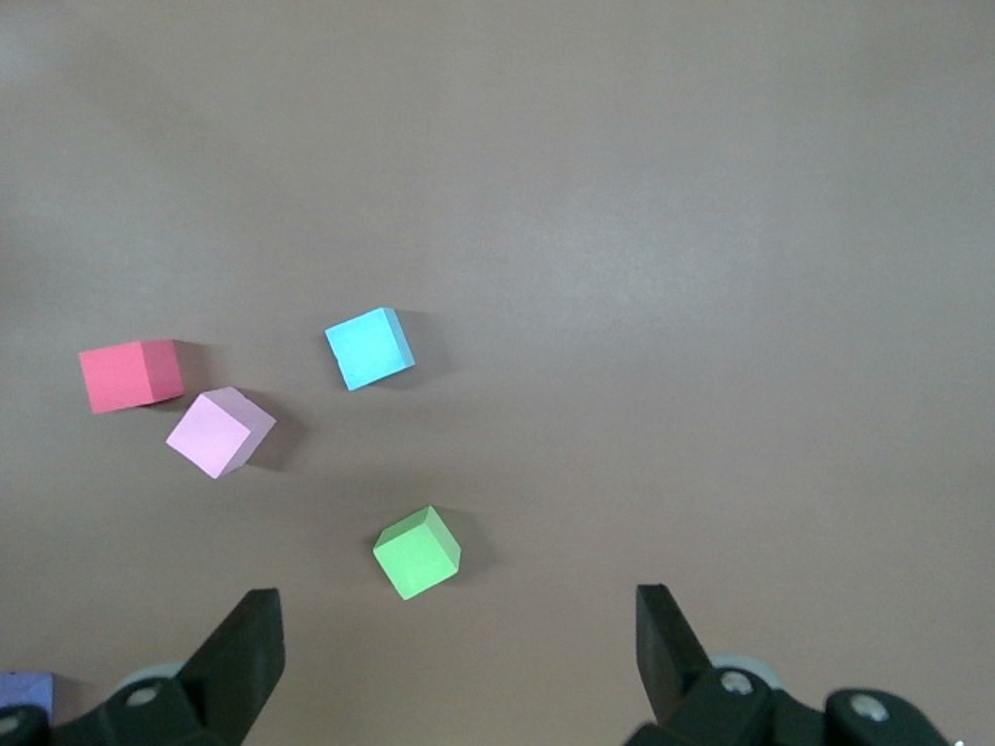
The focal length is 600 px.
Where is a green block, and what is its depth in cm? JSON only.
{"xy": [417, 552], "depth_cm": 57.3}
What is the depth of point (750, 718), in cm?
9.5
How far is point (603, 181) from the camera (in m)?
0.60
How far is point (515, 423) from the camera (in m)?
0.62
